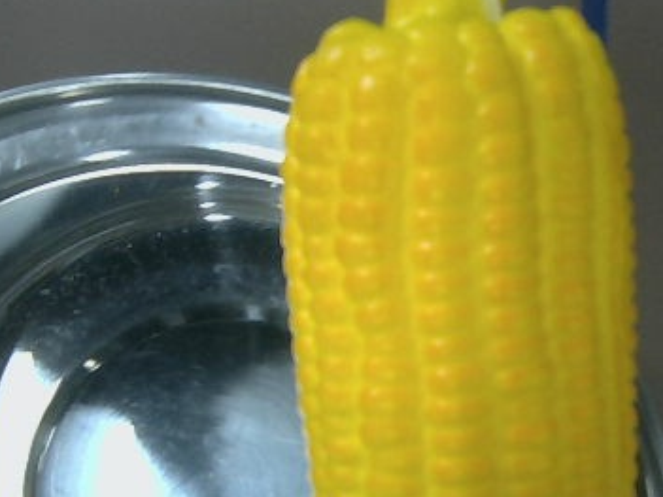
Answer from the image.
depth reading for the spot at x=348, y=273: 11 cm.
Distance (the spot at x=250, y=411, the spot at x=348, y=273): 20 cm.
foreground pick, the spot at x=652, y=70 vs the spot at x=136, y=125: The spot at x=136, y=125.
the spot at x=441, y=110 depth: 11 cm.
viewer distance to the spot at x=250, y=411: 30 cm.
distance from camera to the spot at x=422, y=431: 11 cm.
